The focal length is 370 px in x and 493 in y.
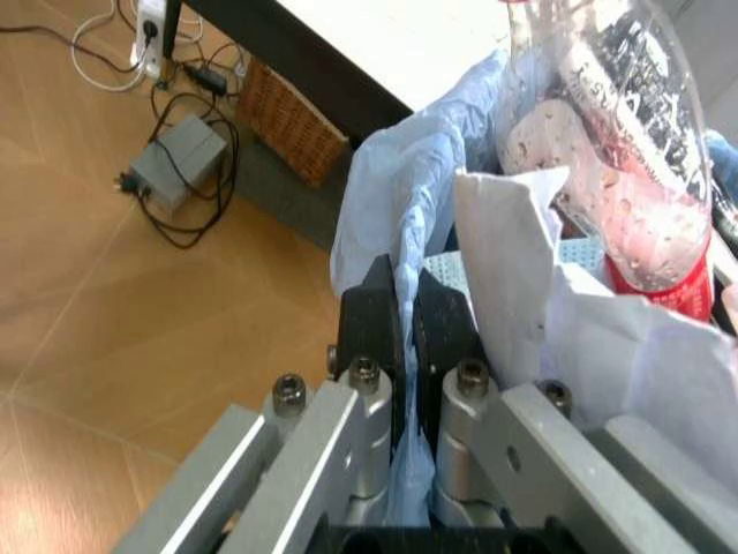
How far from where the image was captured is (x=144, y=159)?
0.95 meters

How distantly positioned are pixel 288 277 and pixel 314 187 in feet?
0.70

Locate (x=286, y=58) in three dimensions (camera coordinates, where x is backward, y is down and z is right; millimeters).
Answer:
(-253, -111, -55)

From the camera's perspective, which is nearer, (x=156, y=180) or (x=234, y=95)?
(x=156, y=180)

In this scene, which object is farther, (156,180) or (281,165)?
(281,165)

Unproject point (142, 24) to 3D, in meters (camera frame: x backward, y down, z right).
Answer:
(-1.031, -0.525, -0.626)

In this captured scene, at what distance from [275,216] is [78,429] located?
0.62m

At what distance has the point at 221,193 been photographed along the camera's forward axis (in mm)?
1078

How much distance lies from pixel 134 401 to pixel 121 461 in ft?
0.30

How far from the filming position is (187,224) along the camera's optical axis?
3.225 feet

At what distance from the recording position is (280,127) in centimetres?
102.2

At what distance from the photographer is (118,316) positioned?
81.0cm

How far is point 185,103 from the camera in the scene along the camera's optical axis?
1141mm

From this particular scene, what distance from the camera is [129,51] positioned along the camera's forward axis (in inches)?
44.49

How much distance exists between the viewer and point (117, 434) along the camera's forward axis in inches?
28.45

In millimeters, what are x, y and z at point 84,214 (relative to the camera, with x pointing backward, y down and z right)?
(-867, -109, -663)

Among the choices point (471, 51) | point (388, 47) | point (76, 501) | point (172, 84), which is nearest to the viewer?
point (388, 47)

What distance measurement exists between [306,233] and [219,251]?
0.875ft

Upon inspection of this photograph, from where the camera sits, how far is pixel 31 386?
2.265 feet

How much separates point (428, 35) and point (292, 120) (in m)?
0.79

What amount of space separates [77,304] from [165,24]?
1.990 ft

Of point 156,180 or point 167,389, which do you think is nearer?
point 167,389

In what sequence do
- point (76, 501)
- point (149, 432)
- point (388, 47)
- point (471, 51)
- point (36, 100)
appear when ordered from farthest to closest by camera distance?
1. point (36, 100)
2. point (149, 432)
3. point (76, 501)
4. point (471, 51)
5. point (388, 47)
